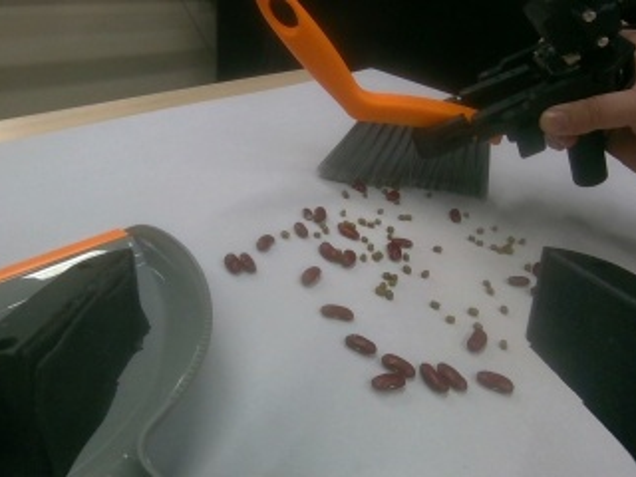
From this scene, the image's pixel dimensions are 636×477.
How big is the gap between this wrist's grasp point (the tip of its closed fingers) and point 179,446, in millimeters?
104

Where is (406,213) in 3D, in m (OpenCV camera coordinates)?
(0.067, -0.019, 0.334)

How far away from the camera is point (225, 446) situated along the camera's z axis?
16.6 cm

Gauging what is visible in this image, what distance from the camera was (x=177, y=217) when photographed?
28.6cm

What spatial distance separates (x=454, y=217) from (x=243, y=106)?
270 millimetres

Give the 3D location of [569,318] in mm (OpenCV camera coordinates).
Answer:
(48, 15, 85)

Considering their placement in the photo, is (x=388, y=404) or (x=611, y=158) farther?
(x=611, y=158)

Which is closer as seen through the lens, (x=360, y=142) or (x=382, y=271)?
(x=382, y=271)

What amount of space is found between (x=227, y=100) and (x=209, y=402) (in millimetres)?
386

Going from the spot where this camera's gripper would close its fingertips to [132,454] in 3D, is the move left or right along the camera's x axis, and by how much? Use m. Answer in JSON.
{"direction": "left", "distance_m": 0.069}

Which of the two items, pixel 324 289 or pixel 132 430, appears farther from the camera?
pixel 324 289

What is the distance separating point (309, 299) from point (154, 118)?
27.9 centimetres

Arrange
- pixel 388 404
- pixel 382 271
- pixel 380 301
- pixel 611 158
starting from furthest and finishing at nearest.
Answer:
pixel 611 158 → pixel 382 271 → pixel 380 301 → pixel 388 404

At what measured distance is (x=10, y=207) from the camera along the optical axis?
0.27 meters

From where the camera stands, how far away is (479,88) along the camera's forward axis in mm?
327

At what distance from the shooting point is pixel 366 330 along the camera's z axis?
0.748 ft

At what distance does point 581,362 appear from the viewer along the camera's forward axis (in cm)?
8.2

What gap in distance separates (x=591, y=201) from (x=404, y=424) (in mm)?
320

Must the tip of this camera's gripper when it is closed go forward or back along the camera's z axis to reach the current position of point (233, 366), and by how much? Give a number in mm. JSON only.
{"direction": "forward", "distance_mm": 83}

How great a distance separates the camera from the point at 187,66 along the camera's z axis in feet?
5.39

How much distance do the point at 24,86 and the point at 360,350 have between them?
1.49 metres

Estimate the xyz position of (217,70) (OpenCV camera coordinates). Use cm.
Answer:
(-39.2, -65.2, 165.3)

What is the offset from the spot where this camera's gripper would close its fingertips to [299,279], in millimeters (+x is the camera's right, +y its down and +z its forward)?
(-14, 16, 140)

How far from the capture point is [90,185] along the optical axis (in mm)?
303

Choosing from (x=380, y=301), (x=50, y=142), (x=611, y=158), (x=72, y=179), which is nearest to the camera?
(x=380, y=301)

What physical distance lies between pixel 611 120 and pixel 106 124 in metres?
0.40

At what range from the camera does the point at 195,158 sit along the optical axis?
361mm
